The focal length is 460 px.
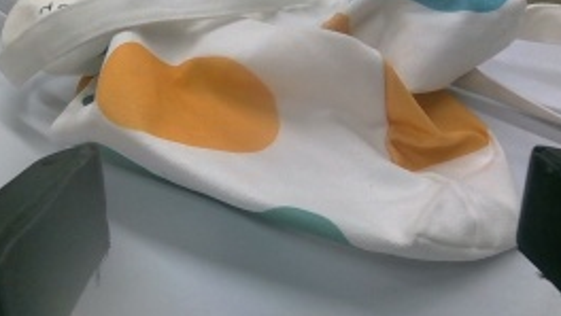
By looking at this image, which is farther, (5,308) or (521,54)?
(521,54)

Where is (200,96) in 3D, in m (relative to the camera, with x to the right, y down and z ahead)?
(-0.041, -0.032, 0.238)

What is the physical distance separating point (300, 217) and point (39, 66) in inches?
7.21

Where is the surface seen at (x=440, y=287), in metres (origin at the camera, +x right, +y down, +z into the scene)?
(0.066, 0.053, 0.195)

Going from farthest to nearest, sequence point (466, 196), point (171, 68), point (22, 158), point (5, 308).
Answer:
point (22, 158)
point (171, 68)
point (466, 196)
point (5, 308)

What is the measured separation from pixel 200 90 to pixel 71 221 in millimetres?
168

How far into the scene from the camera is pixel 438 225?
0.657 ft

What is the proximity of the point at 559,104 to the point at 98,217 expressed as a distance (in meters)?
0.302

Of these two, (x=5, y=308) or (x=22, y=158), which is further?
(x=22, y=158)

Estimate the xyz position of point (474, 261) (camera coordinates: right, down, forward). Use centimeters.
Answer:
(8.4, 4.5, 20.4)

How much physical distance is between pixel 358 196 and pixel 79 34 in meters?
0.178

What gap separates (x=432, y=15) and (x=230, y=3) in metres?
0.118

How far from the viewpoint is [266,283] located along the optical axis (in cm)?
19.9

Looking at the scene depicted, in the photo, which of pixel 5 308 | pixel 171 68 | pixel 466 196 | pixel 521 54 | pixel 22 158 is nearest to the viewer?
pixel 5 308

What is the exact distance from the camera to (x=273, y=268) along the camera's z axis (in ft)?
0.674

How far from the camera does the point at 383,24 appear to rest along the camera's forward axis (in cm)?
27.2

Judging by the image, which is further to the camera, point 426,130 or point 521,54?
point 521,54

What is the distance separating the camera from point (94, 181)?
0.280ft

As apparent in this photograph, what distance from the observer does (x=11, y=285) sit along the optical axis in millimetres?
61

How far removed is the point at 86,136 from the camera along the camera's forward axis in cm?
23.3

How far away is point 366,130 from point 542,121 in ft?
0.393

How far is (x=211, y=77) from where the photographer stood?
0.238 m

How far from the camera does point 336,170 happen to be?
0.223 metres
